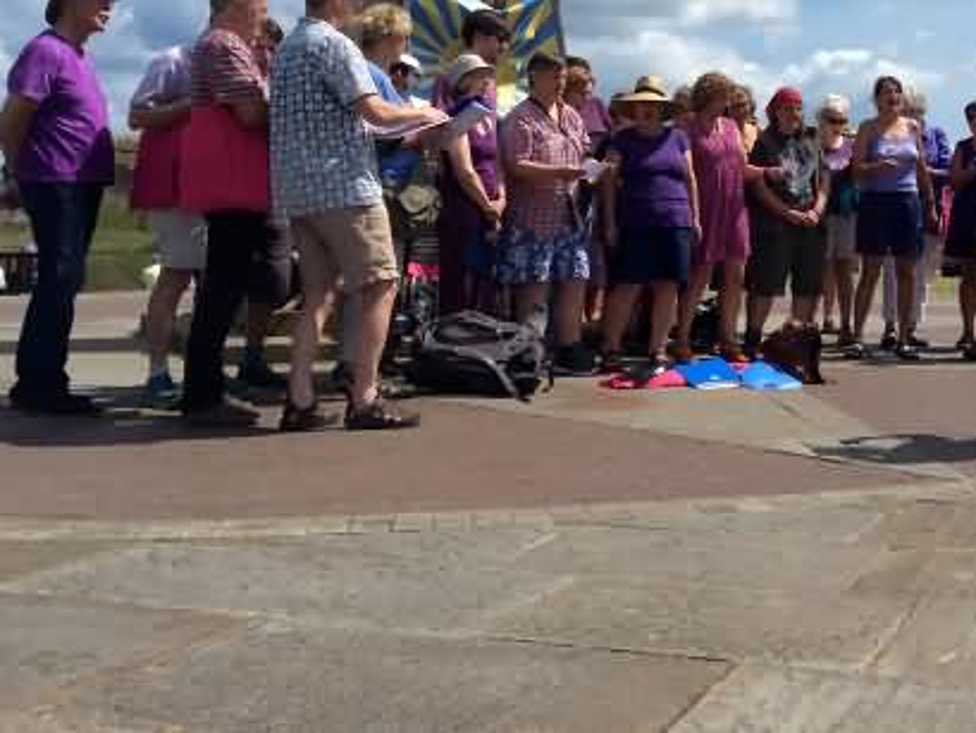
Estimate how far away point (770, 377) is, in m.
7.746
